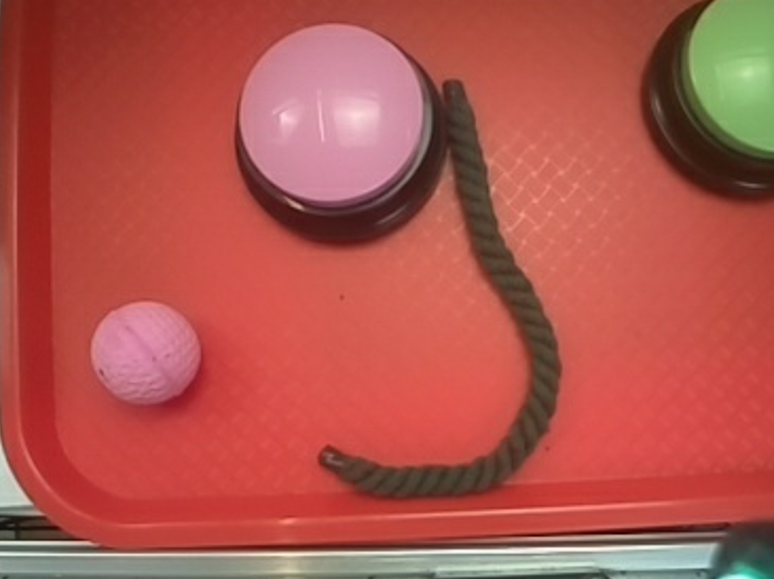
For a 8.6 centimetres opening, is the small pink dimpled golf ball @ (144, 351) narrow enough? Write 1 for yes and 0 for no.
1

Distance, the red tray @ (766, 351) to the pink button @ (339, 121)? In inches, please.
8.0 inches

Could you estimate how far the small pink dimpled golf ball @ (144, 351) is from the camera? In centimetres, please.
26.9 centimetres

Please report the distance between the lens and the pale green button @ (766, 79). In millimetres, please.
276 millimetres

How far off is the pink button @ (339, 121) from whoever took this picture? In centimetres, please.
27.1 centimetres

